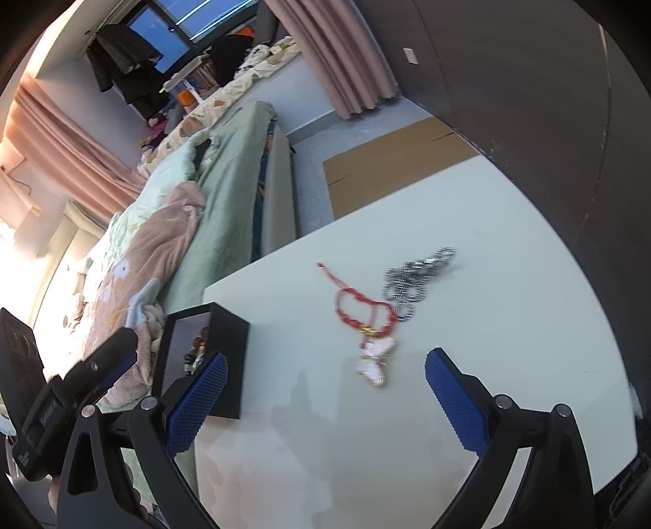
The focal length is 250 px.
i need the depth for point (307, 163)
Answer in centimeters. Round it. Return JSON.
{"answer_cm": 136}
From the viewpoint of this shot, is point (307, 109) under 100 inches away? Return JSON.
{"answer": true}
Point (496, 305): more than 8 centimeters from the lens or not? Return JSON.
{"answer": true}
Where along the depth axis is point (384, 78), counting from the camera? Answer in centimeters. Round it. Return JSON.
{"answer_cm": 115}
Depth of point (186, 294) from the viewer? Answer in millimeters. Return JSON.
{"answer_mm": 412}
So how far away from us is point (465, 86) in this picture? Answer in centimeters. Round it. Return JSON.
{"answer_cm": 60}
